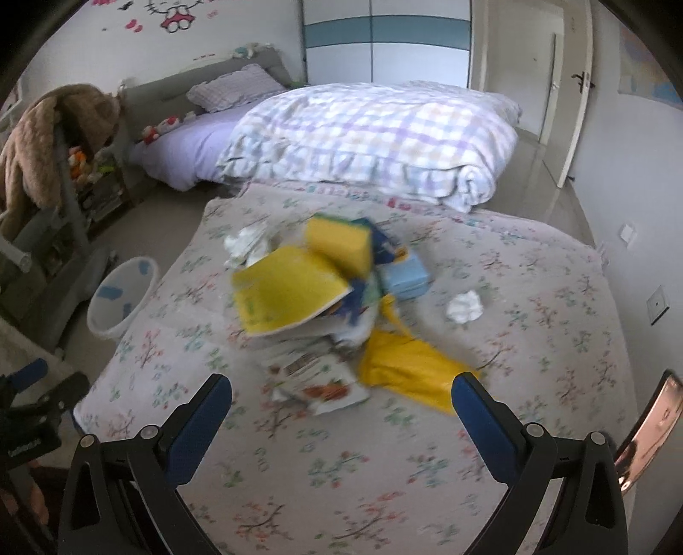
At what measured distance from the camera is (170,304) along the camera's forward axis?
1.059 feet

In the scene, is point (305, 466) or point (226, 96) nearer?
point (305, 466)

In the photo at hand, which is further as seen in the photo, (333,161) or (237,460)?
(333,161)

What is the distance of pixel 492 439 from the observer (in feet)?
0.226

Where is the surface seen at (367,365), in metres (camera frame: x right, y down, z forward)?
(0.024, 0.064, 0.253)

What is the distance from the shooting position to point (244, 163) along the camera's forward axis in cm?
56.2

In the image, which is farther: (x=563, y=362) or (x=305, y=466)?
(x=563, y=362)

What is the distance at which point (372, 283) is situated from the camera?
30.7 cm

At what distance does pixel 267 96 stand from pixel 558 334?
2089 mm

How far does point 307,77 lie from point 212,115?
1.714 meters

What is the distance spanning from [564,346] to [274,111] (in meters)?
0.745

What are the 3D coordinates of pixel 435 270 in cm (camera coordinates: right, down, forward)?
(12.4, -4.1, 34.1)

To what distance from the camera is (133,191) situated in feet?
4.140

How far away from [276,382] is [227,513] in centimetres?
14.7

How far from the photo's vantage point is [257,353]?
27.7 centimetres

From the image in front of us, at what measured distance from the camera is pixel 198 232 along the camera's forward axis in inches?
17.21

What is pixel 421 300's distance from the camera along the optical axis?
313 millimetres

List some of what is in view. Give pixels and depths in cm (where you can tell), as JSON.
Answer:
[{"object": "floral mattress", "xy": [534, 299], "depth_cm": 30.6}, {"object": "white bin", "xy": [122, 295], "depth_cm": 42.3}, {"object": "folded plaid quilt", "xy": [372, 137], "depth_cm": 39.9}, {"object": "yellow bag", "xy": [410, 369], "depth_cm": 24.1}, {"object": "snack wrapper", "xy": [320, 382], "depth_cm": 24.5}, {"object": "phone", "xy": [649, 431]}]
